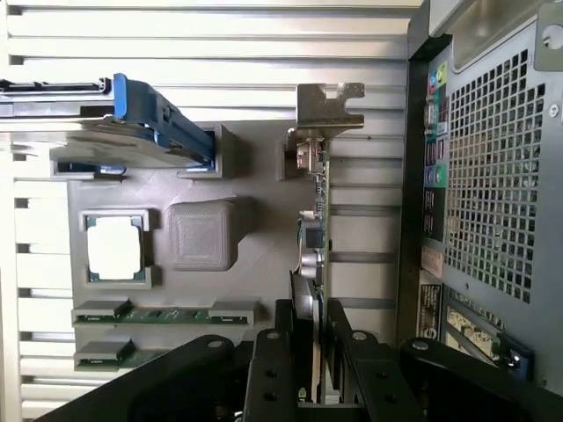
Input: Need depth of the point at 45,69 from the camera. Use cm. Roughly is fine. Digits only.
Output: 29
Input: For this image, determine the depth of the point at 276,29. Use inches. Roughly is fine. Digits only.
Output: 11
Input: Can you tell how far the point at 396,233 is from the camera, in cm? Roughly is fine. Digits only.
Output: 29
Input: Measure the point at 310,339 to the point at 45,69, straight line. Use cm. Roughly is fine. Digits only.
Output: 31
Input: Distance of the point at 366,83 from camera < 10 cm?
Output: no
